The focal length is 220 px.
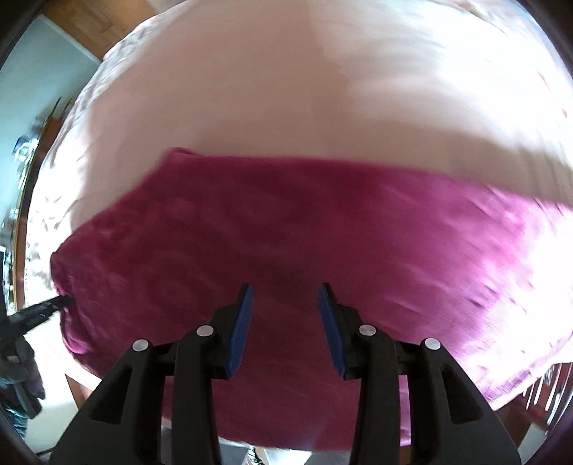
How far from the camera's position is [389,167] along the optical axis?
147 mm

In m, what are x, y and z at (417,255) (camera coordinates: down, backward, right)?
(0.013, -0.133, 0.093)

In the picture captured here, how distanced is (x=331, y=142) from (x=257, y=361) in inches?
7.10

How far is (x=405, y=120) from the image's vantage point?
15.1 cm

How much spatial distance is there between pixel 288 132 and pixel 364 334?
162 mm

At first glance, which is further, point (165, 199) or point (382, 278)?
point (165, 199)

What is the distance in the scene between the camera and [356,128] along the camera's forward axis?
16.0cm

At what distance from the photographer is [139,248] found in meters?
0.199

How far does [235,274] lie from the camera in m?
0.164

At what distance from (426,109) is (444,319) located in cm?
18.0

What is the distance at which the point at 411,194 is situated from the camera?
140 mm

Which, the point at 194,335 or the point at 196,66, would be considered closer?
the point at 194,335

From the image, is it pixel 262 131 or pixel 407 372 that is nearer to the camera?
pixel 407 372

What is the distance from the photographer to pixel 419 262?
0.132 metres

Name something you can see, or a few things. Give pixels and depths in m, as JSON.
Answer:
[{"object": "pants", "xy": [322, 222], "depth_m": 0.150}]

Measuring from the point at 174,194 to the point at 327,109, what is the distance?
0.163 m

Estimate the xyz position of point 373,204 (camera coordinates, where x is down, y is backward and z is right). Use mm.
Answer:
(-22, -144, 63)

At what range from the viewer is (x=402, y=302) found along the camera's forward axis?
0.130m
